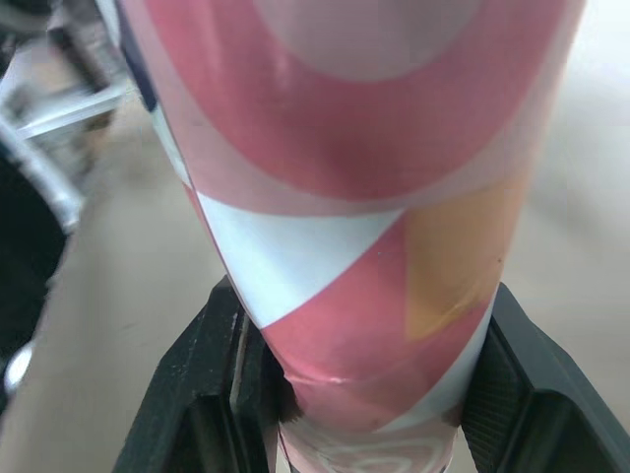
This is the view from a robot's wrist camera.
How much farther into the scene does the spot at pixel 110,321 lie than the spot at pixel 315,428?
About 0.113 m.
How far does the camera sit from the spot at pixel 469,184?
About 0.051 m.
Is it the case that the spot at pixel 326,44 is closer to the camera than the spot at pixel 107,266?
Yes.
